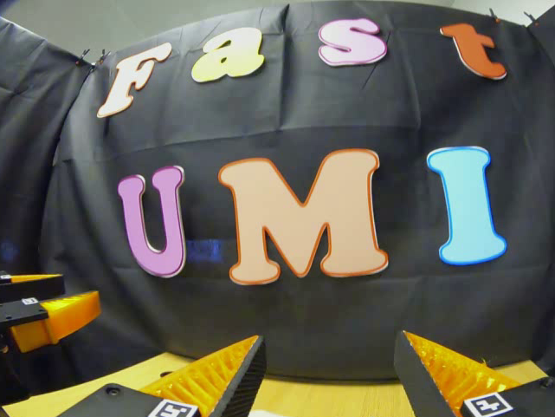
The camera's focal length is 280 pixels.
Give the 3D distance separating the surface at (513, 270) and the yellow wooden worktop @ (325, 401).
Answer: 56.8 cm
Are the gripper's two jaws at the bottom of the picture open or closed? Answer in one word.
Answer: Open
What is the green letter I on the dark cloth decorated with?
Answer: The letter I is blue, not green, and has only a darker blue edge.
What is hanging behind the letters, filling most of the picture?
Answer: It is a large black cloth.
